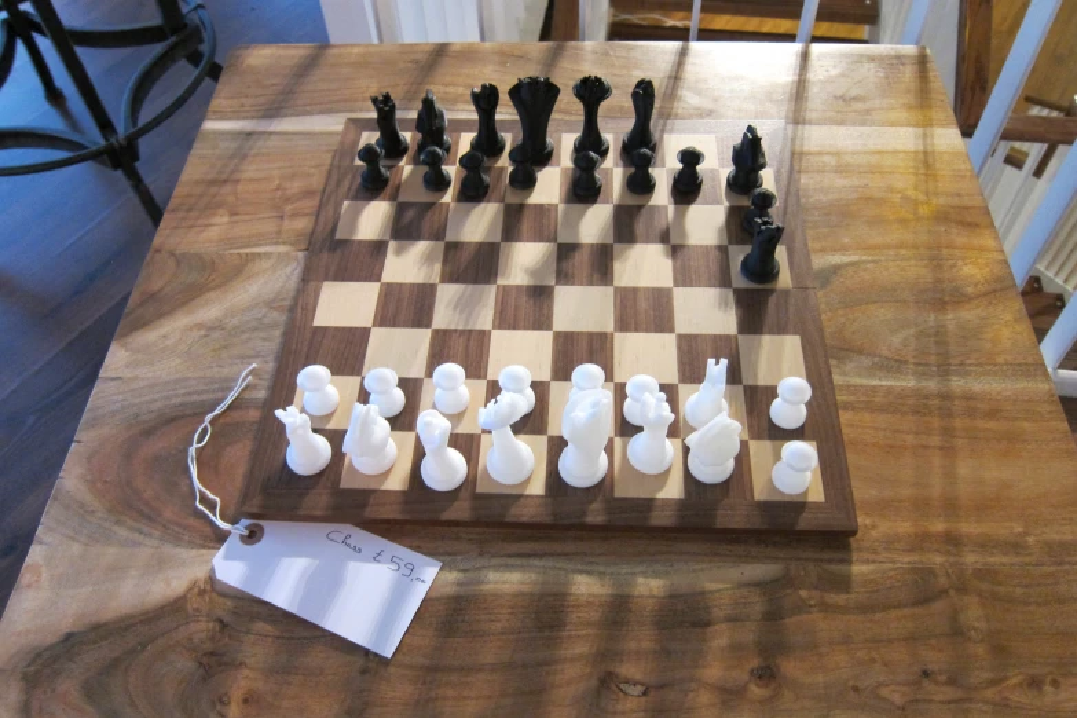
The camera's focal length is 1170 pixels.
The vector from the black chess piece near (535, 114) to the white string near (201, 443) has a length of 0.32 metres.
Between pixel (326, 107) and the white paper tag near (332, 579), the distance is 0.42 metres.
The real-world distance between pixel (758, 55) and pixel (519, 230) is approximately 0.29 metres.
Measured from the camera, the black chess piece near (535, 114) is 0.81 metres away.
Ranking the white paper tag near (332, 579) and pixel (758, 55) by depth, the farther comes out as pixel (758, 55).
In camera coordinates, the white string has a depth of 0.70 metres.
